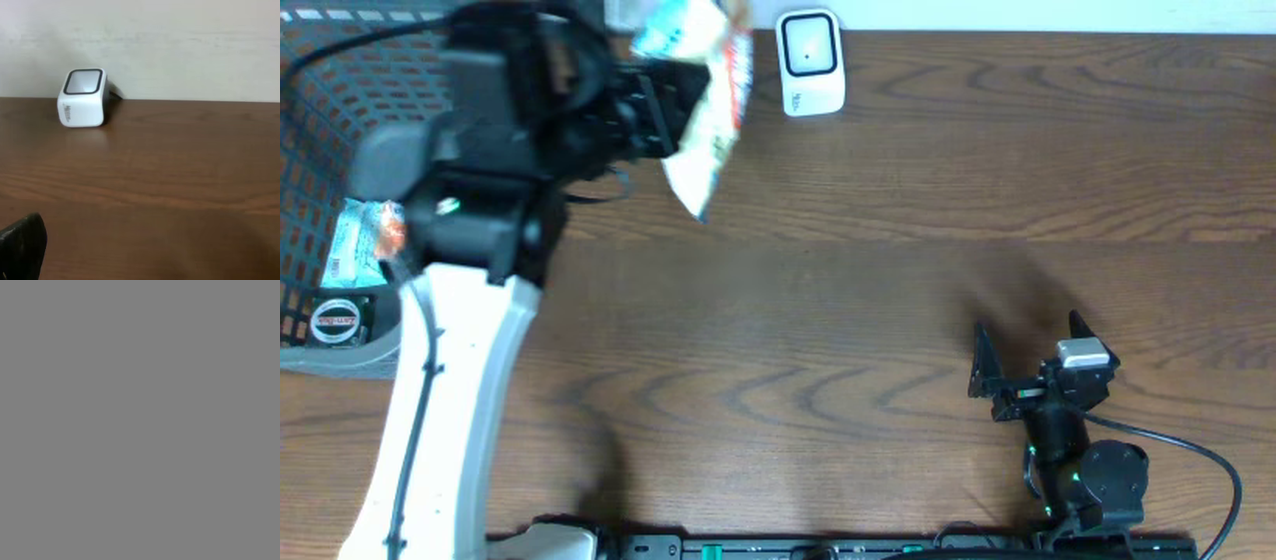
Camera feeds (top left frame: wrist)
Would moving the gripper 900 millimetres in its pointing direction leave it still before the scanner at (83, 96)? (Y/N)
N
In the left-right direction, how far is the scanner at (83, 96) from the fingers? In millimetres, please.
161 millimetres left, approximately.
